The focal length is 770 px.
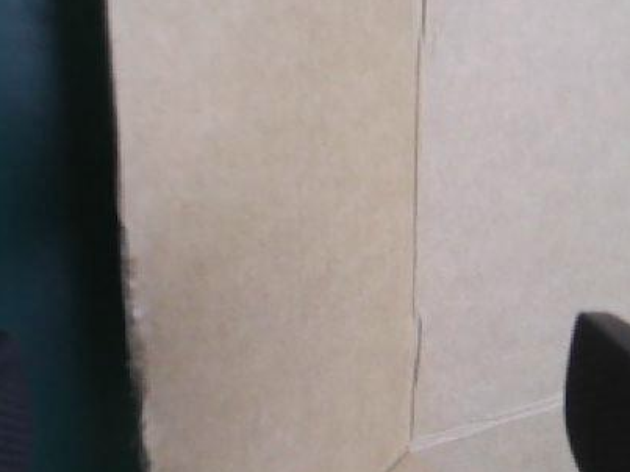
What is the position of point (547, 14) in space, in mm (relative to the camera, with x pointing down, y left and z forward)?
(-61, -64, 212)

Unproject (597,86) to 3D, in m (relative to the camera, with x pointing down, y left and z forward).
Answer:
(-0.043, -0.082, 0.225)

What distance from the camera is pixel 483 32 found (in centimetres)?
20.5

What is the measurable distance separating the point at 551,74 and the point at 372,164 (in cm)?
6.2

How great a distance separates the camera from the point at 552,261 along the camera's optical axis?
0.235 metres

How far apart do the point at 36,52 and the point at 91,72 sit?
0.039 feet

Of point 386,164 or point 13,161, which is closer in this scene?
point 13,161

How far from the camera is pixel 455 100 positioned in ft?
0.678

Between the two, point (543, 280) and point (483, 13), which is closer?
point (483, 13)

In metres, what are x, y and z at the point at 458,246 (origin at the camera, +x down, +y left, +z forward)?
(0.003, -0.040, 0.219)

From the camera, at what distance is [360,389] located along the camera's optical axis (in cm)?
21.0

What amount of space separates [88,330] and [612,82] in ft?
0.529

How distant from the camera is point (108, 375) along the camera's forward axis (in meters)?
0.186

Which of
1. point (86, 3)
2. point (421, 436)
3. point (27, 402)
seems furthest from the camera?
point (421, 436)

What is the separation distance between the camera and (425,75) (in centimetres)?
20.1

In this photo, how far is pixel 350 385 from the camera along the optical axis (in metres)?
0.207

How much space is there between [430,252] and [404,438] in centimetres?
5.5

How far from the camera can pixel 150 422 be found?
6.33 inches

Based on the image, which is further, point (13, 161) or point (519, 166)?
point (519, 166)

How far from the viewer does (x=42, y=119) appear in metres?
0.164

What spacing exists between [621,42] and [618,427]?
15.1cm

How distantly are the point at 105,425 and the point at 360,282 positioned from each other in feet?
0.235

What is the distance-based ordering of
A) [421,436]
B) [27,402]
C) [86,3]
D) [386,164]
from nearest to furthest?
[27,402]
[86,3]
[386,164]
[421,436]
